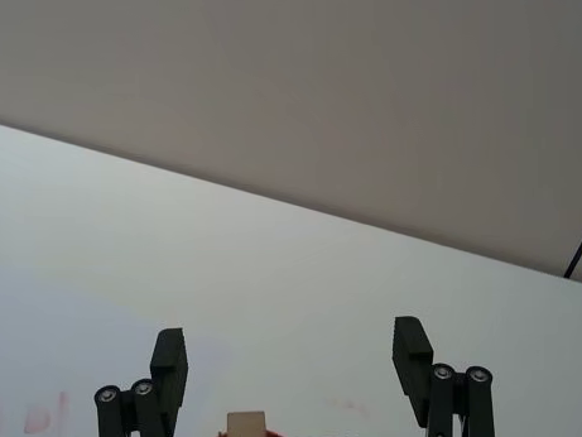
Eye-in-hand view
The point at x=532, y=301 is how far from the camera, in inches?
Looks like 15.3 in.
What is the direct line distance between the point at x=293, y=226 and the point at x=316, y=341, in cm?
Just about 12.4 cm.
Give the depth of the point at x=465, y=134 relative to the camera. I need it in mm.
About 379 mm.
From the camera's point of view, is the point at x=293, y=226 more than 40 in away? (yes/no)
no
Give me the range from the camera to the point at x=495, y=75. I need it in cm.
About 34.7 cm.
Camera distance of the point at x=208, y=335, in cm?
Maybe 33.2 cm.
